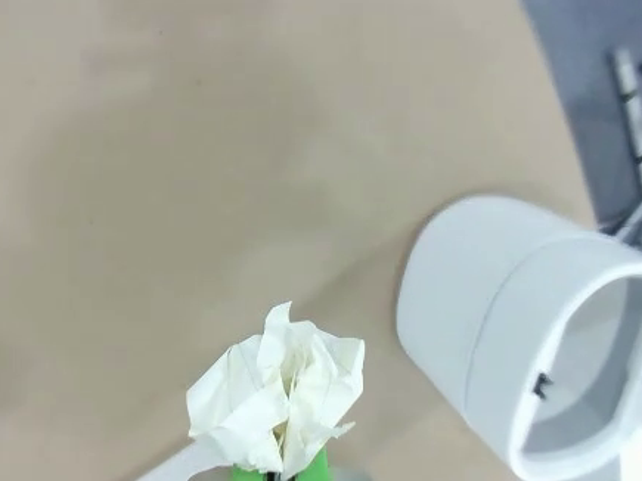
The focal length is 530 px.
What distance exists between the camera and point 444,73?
314mm

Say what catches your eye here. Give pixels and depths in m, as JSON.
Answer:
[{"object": "white round bin", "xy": [527, 343], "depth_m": 0.230}, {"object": "tan counter", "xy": [117, 142], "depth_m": 0.267}, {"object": "crumpled paper", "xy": [276, 397], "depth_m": 0.109}]

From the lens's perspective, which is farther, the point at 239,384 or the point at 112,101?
the point at 112,101

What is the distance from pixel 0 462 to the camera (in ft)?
0.976

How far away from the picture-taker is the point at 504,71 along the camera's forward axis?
32.6 centimetres

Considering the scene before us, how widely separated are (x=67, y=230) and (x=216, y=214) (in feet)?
0.278

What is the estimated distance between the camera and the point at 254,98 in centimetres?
28.4

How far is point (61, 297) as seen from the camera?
282mm

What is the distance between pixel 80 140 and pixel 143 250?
71mm

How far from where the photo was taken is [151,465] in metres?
0.334

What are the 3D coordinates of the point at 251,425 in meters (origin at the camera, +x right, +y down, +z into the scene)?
(-0.014, 0.038, 0.105)

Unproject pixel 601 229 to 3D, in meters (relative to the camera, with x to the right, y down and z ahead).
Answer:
(0.951, -0.052, 1.652)

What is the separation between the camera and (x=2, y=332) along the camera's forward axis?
27.5 cm

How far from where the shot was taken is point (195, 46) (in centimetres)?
26.6

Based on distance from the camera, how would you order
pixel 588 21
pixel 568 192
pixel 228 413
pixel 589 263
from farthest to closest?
pixel 588 21 > pixel 568 192 > pixel 589 263 > pixel 228 413

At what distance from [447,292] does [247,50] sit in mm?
172

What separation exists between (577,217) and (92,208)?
0.342m

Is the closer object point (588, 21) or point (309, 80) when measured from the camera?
point (309, 80)
